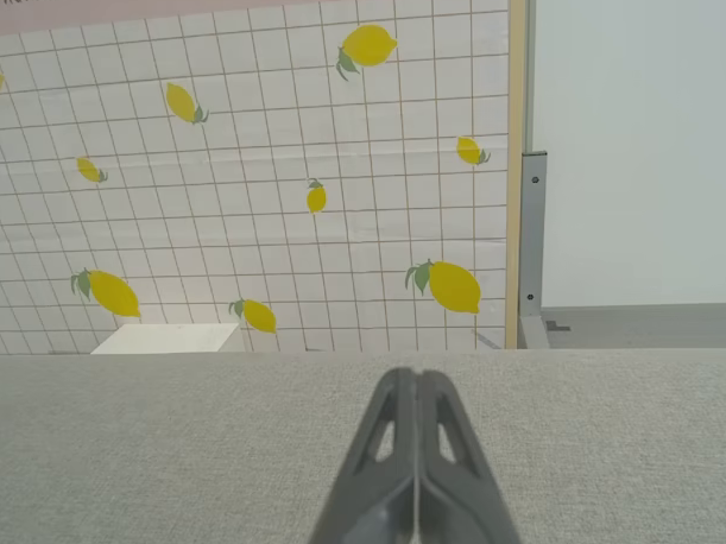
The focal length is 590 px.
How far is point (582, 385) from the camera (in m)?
0.380
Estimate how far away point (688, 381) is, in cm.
37.6
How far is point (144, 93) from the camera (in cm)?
83.1
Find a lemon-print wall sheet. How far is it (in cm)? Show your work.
Location: (228, 165)
Endpoints: (122, 21), (146, 321)
Size in the image = sqrt((146 - 122)**2 + (321 - 21)**2) = 301 px
True size ~ 46.3 cm
Depth = focal length * true size / size in the image = 590 * 46.3 / 301 = 90.8 cm
